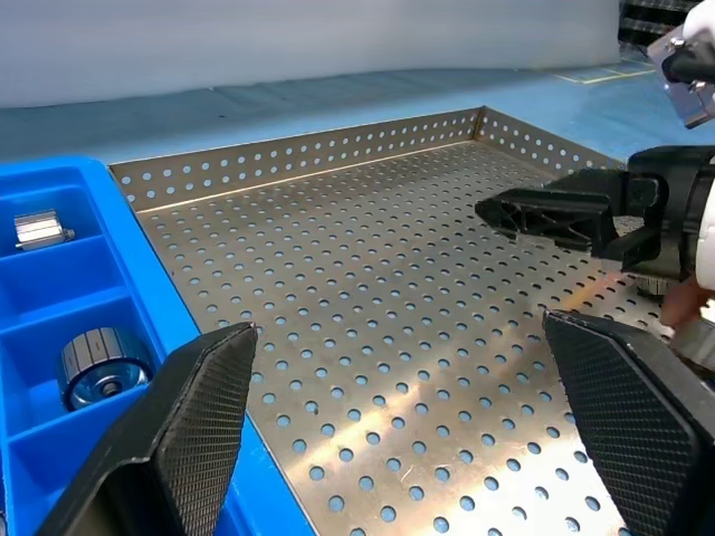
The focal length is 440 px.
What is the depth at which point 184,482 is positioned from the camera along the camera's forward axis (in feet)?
0.218

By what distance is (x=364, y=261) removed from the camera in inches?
12.15

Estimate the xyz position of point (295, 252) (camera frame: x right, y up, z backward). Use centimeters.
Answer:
(-4.4, 1.3, -30.9)

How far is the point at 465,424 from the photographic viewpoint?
20.9cm

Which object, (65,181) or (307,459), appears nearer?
(307,459)

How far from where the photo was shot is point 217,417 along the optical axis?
0.262ft

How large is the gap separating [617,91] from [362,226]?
760 mm

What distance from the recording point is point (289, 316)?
0.257m

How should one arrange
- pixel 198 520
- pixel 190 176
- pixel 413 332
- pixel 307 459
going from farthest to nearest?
pixel 190 176 → pixel 413 332 → pixel 307 459 → pixel 198 520

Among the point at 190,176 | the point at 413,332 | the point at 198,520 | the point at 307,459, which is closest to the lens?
the point at 198,520

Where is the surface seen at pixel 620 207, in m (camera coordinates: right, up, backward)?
(0.130, 0.032, -0.218)

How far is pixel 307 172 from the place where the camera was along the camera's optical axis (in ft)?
1.339

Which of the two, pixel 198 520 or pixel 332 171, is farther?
pixel 332 171

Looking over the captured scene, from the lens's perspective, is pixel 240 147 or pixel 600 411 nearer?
pixel 600 411

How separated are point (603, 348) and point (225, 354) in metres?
0.072

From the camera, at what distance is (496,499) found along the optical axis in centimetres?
18.2

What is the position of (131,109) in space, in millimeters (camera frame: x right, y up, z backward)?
(-260, 185, -501)

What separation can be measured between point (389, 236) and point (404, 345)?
113 mm

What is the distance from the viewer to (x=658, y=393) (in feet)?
0.220

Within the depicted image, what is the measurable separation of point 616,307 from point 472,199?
0.511ft

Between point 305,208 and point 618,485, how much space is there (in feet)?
1.016

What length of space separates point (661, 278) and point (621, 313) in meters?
0.079

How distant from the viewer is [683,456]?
61 millimetres
